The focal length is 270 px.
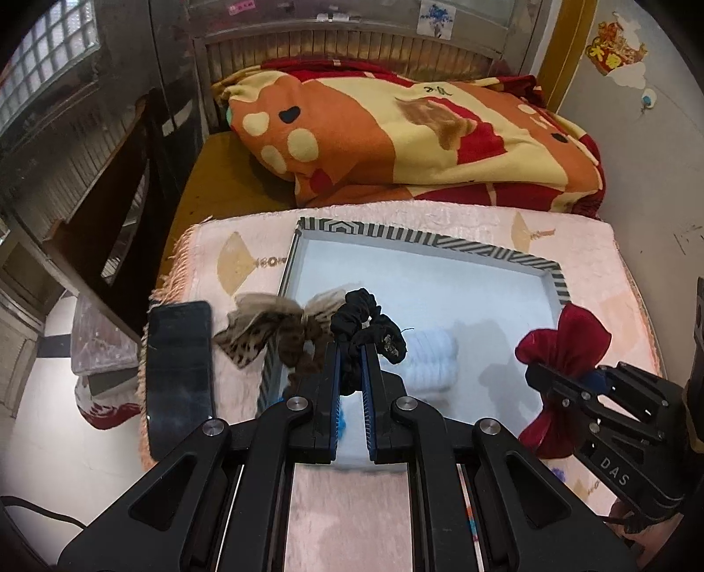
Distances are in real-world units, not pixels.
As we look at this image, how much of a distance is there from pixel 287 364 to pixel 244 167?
1.072 ft

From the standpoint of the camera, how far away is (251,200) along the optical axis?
33.9cm

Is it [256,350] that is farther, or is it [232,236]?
[232,236]

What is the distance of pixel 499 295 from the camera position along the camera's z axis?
282 millimetres

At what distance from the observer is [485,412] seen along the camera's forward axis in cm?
21.8

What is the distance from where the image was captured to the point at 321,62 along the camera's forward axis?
0.358 meters

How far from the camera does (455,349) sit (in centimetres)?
21.2

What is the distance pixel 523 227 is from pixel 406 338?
0.264 meters

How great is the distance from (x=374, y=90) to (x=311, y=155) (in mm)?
166

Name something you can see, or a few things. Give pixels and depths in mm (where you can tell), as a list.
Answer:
- tray (422, 240): 279 mm
- black scrunchie (367, 323)

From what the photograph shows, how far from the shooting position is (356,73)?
36.7cm

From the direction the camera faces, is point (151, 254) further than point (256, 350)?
Yes

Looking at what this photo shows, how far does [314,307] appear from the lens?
0.223 metres

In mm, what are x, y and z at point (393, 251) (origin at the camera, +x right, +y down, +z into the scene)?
(49, -40, 296)

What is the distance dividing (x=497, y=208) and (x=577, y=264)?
18.7 cm

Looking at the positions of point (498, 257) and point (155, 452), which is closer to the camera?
point (155, 452)

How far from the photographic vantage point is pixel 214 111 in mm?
409

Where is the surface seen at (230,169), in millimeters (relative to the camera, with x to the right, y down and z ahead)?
(-187, -188, 372)
